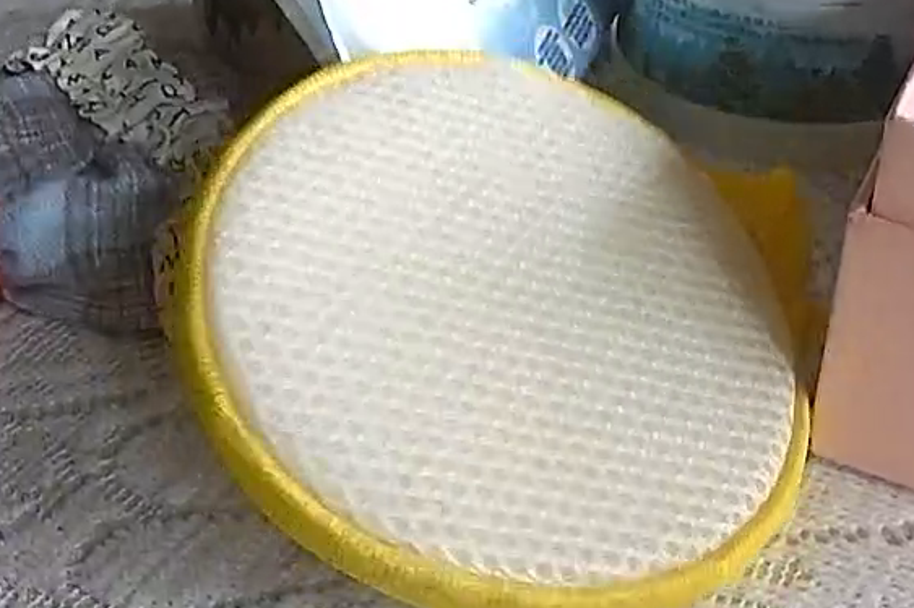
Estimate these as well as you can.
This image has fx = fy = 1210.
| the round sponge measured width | 11 cm |
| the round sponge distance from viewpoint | 19 cm |
